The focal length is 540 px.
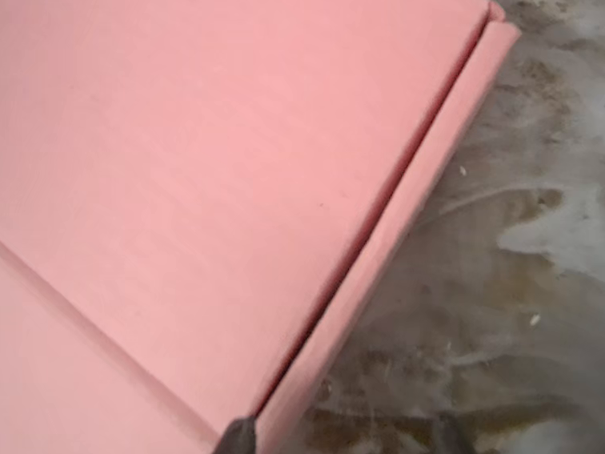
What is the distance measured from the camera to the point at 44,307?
130 millimetres

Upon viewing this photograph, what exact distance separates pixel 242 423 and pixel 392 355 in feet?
0.195

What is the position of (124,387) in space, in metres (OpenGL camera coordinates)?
(-0.037, -0.030, -0.123)

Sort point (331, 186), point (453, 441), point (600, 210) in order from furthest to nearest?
point (600, 210) → point (331, 186) → point (453, 441)

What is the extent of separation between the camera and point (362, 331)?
14.9cm

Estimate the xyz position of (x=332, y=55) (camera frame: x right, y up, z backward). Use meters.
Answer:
(0.007, 0.036, -0.116)

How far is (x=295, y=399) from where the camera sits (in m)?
0.113

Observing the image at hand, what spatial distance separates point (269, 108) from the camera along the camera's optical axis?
118mm

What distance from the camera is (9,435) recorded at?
0.130 meters

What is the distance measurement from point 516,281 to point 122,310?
0.316 feet

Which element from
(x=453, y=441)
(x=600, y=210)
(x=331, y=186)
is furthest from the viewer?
(x=600, y=210)

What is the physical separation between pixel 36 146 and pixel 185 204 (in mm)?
42

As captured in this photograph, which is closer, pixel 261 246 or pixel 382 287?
pixel 261 246

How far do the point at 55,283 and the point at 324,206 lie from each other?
0.064 m

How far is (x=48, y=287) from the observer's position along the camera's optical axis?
13.0cm

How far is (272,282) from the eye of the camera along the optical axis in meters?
0.115

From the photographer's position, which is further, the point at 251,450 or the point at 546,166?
the point at 546,166

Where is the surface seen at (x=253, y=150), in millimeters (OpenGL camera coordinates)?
(-11, 16, -119)

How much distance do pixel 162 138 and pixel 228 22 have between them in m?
0.029

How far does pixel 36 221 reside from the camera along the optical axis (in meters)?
0.132

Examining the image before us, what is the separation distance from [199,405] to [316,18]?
8.1cm

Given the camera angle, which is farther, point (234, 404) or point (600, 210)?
point (600, 210)

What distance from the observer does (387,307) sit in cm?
14.8
